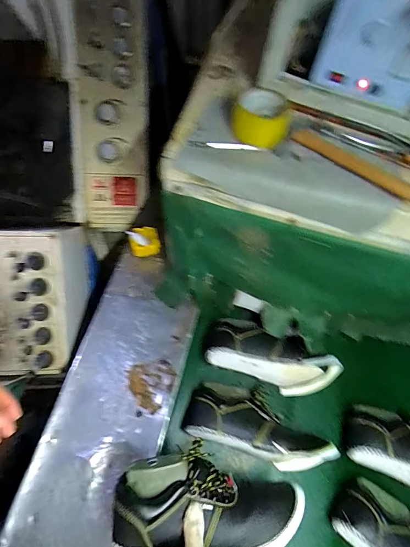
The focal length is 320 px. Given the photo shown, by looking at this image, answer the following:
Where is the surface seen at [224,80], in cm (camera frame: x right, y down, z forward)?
(3.9, -38.1, 63.2)

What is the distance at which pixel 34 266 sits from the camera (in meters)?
0.72

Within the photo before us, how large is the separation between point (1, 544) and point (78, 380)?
279 millimetres

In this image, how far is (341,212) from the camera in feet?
1.71

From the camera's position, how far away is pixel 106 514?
22.21 inches

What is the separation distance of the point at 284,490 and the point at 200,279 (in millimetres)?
426

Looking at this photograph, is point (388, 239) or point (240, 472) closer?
point (388, 239)

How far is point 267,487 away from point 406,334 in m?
0.49

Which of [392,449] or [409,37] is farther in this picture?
[392,449]

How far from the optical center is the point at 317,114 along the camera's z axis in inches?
22.72

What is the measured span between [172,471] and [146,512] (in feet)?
0.21

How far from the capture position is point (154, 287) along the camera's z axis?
2.543 feet

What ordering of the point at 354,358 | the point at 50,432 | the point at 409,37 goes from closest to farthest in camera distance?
the point at 409,37
the point at 50,432
the point at 354,358

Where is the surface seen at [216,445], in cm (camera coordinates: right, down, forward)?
(2.5, 36.0, 66.9)

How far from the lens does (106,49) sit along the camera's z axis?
863 millimetres

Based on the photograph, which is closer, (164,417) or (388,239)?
(388,239)

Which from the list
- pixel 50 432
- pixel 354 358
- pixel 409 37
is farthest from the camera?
pixel 354 358

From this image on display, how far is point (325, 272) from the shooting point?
62.8cm

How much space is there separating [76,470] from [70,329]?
1.002 feet

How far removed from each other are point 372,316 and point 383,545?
16.30 inches

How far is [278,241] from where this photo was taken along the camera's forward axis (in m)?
0.60

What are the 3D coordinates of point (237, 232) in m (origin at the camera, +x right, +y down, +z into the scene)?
(0.061, -0.078, 0.610)

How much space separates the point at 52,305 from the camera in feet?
2.45
